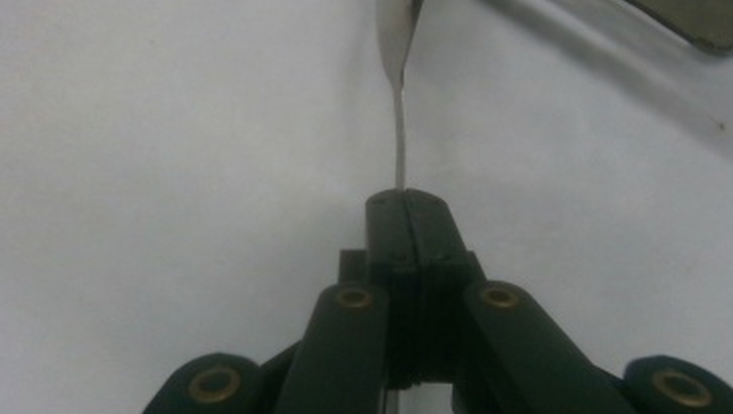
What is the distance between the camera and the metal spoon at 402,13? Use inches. 5.1
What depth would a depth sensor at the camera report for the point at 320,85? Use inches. 5.1
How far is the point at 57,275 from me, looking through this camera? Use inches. 5.1
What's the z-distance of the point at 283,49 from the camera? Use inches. 5.1
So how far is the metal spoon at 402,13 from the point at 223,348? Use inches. 4.5
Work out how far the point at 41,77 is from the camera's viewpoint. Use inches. 5.0
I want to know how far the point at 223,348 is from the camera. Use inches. 5.1
